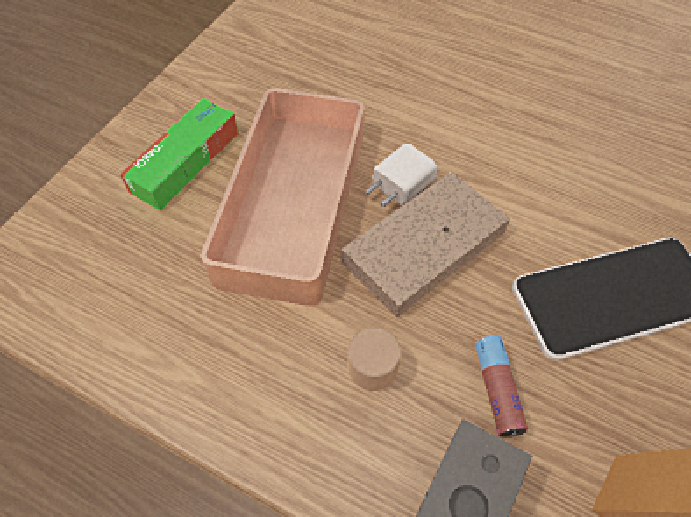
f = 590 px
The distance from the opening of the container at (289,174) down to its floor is 3 cm.
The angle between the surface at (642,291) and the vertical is 90 deg.
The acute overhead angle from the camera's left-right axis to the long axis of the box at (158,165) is 57 deg.
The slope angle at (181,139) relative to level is 0 deg.
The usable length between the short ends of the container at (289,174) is 19 cm.
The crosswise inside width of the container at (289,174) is 9 cm.
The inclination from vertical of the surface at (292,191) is 90 deg.
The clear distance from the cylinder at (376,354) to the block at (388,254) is 3 cm.
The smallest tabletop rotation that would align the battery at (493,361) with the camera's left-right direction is 83 deg.
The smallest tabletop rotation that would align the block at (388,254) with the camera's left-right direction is 40 deg.
